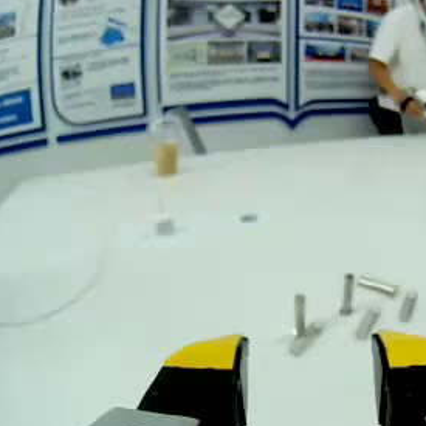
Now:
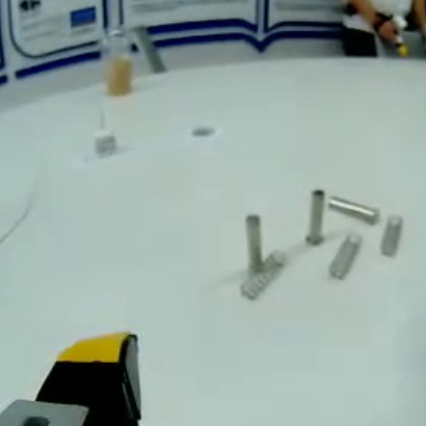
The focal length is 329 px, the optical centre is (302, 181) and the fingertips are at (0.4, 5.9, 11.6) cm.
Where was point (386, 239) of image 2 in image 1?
[403, 309]
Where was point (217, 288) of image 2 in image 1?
[268, 347]
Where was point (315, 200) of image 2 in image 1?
[347, 282]
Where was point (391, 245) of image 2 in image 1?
[407, 313]
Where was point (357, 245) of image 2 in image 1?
[378, 314]
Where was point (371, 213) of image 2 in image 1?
[391, 289]
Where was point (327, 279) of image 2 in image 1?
[355, 341]
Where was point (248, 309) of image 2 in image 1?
[294, 365]
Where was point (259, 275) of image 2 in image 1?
[302, 338]
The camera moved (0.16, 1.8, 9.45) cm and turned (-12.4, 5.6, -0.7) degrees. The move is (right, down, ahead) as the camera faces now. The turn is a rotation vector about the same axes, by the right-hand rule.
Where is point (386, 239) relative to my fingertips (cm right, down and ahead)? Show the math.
Match in image 1: (403, 309)
Lens distortion: too large to triangulate
Depth ≈ 32.8 cm
Right of the camera ≈ 8.6 cm
Down from the camera ≈ 5.9 cm
Offset = (right, down, depth) - fingertips = (8.6, 5.9, 32.8) - (0.4, 5.9, 11.6) = (8.2, 0.0, 21.2) cm
Between the fingers? no
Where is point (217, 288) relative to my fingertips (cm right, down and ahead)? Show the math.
Match in image 1: (268, 347)
Lens distortion: too large to triangulate
Depth ≈ 26.9 cm
Right of the camera ≈ -7.4 cm
Down from the camera ≈ 9.3 cm
Offset = (right, down, depth) - fingertips = (-7.4, 9.3, 26.9) - (0.4, 5.9, 11.6) = (-7.8, 3.4, 15.3) cm
Between the fingers? no
